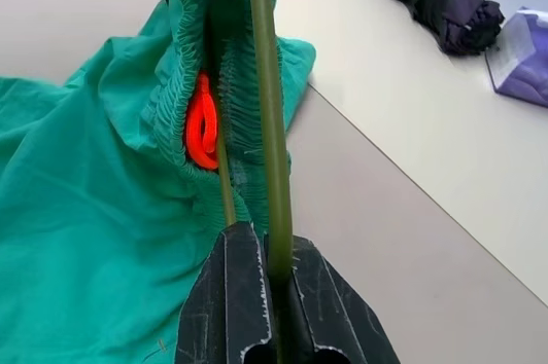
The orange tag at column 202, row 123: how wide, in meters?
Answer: Just about 0.010 meters.
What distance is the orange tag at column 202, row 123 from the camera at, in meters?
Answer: Maybe 0.136 meters.
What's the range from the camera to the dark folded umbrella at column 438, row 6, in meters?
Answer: Roughly 0.499 meters from the viewpoint.
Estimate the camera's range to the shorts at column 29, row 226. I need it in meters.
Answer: The shorts at column 29, row 226 sits about 0.247 meters away.
